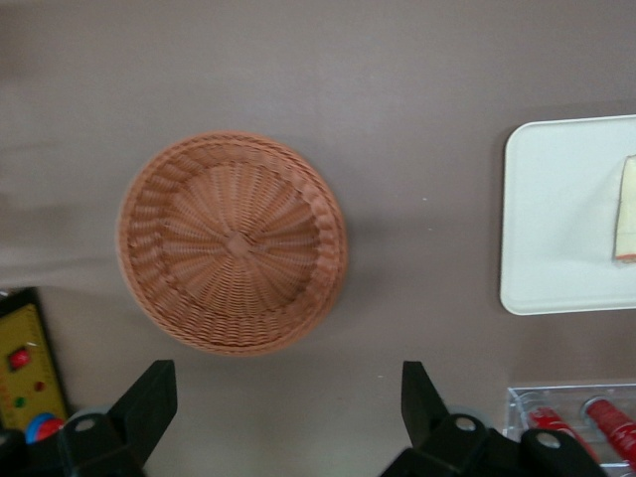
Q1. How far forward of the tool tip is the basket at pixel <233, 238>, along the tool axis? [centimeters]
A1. Approx. 37.0 cm.

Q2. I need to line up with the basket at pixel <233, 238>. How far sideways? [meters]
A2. 0.106 m left.

